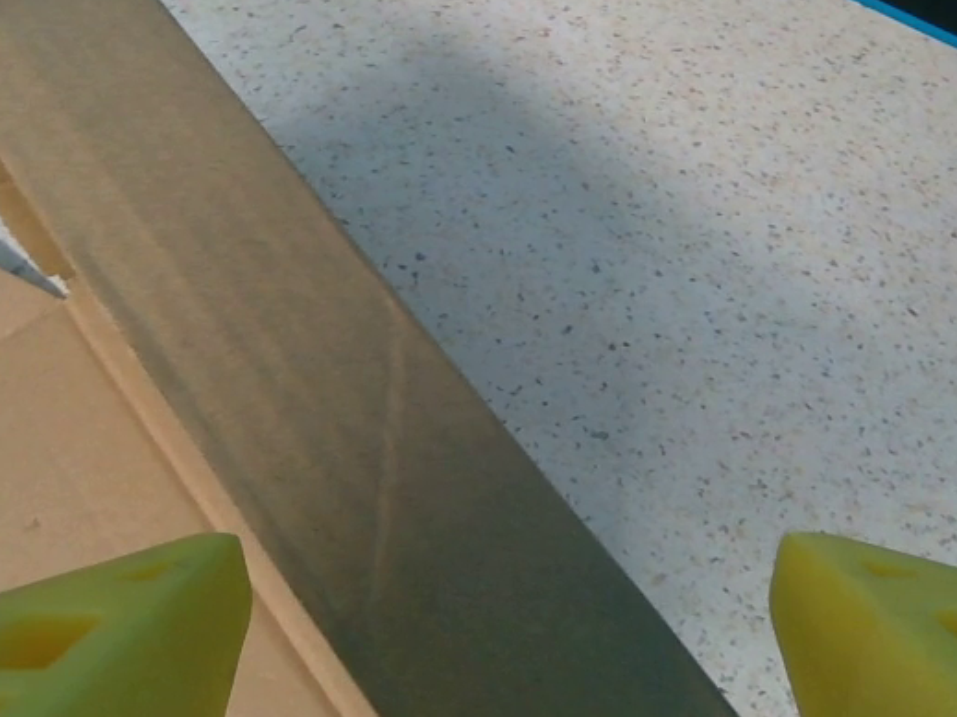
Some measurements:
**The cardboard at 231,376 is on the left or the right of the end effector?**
Left

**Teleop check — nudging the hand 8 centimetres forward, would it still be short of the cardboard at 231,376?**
No

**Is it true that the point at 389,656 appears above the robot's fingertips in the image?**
No

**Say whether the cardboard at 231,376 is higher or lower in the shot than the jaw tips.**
Higher

